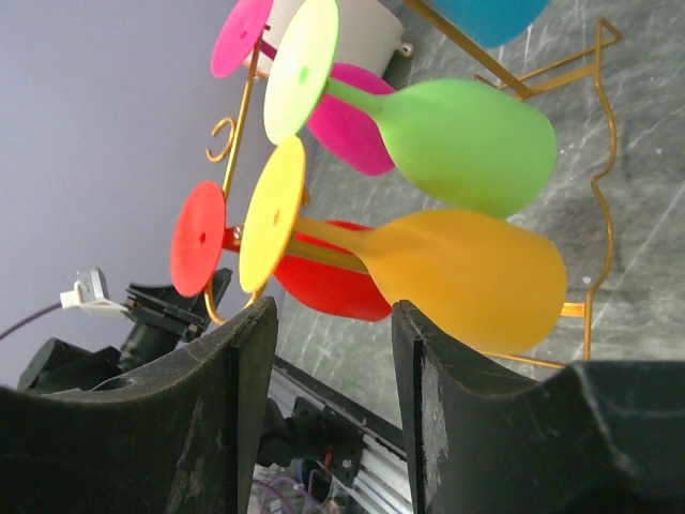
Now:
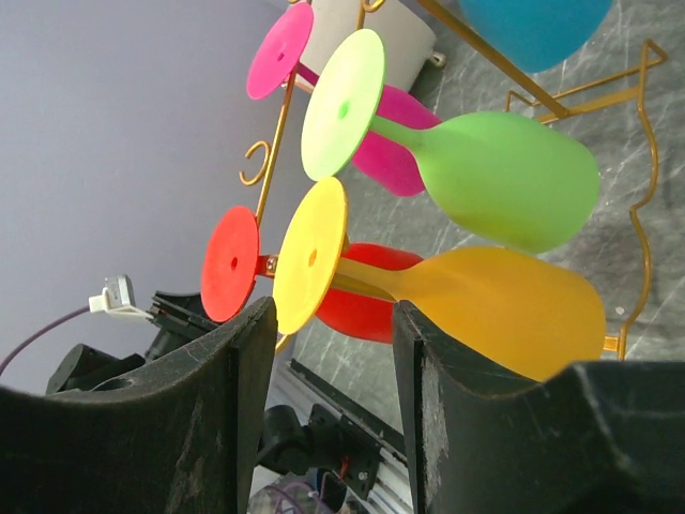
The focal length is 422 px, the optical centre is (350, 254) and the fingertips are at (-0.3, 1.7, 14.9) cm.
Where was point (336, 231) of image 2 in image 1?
[295, 185]
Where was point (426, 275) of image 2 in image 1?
[392, 235]
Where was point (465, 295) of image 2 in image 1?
[430, 251]
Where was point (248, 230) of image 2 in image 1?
[216, 204]
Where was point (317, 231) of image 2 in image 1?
[279, 192]
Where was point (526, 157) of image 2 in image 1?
[484, 119]
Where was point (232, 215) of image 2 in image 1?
[200, 191]
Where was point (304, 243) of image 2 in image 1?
[268, 206]
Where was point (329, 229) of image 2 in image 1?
[290, 187]
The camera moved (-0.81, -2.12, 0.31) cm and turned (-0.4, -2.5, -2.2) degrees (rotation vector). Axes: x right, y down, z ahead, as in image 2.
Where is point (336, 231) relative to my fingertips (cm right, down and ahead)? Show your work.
Match in image 1: (295, 185)
Lens distortion: small
Corrected for the turn = (295, 185) rotated by (0.4, 2.5, 2.2) degrees = (316, 181)
Parallax in y = 181 - 231 = -50 px
Pixels from centre = 181 - 254 = -73 px
Depth = (focal length * move down - pixels from centre * move ahead) / parallax = (422 * (-2.12) - (-73) * 0.31) / (-50) = (-894.64 - (-22.63)) / (-50) = -872.01 / (-50) = 17.4 cm
Right of the camera = (x - centre x) * depth / focal length = (336 - 350) * 17.4 / 422 = -0.6 cm
Down from the camera = (y - centre y) * depth / focal length = (231 - 254) * 17.4 / 422 = -0.9 cm
From the fingertips = (right, down, depth) - fingertips = (-0.6, -0.9, 17.4) - (-0.3, 1.7, 14.9) = (-0.3, -2.6, 2.5) cm
Would the fingertips close on that exact spot? no
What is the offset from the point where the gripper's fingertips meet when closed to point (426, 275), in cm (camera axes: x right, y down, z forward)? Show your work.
Match in image 1: (392, 235)
Lens distortion: small
Corrected for the turn = (392, 235) rotated by (0.4, 2.5, 2.2) degrees = (411, 234)
Parallax in y = 234 - 275 = -41 px
Pixels from centre = 234 - 254 = -20 px
Depth = (focal length * move down - pixels from centre * move ahead) / parallax = (422 * (-2.12) - (-20) * 0.31) / (-41) = (-894.64 - (-6.2)) / (-41) = -888.44 / (-41) = 21.7 cm
Right of the camera = (x - centre x) * depth / focal length = (426 - 350) * 21.7 / 422 = 3.9 cm
Down from the camera = (y - centre y) * depth / focal length = (275 - 254) * 21.7 / 422 = 1.1 cm
From the fingertips = (right, down, depth) - fingertips = (3.9, 1.1, 21.7) - (-0.3, 1.7, 14.9) = (4.2, -0.6, 6.8) cm
Would the fingertips close on that exact spot? no
